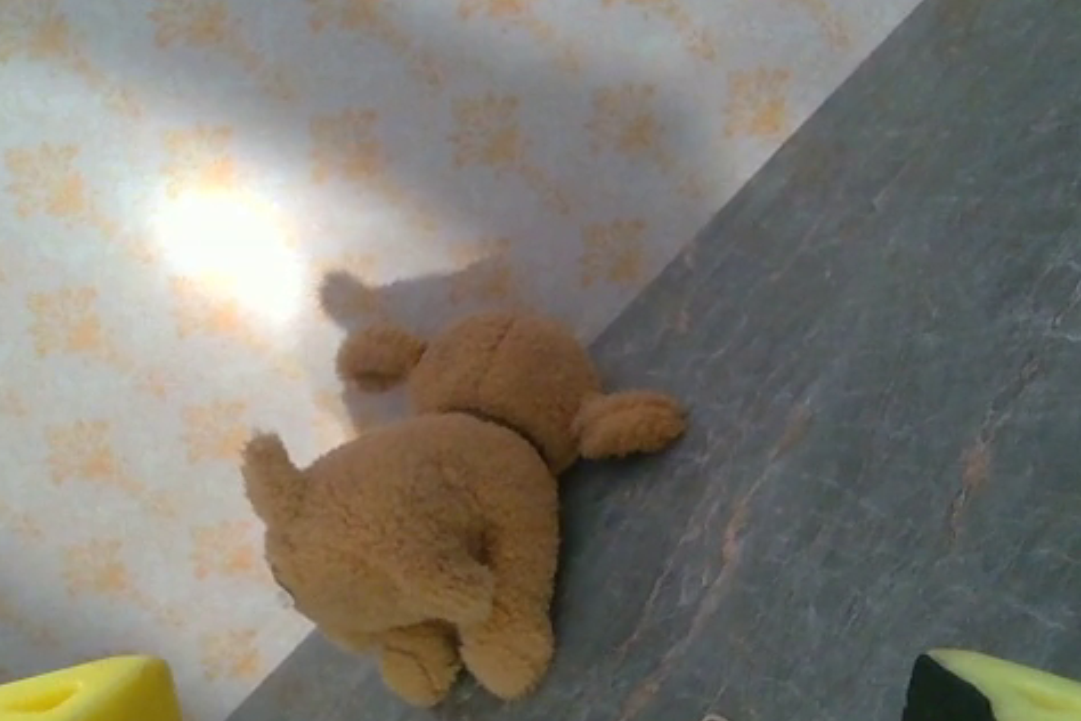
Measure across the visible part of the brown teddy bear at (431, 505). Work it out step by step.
Real span ~ 22.4 cm
Edges: (339, 644), (554, 321)
Span in the image = sqrt((554 - 339)**2 + (644 - 321)**2) = 388 px
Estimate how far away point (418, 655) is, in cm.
48.7
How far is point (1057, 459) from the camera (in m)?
0.305
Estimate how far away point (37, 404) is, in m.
0.615
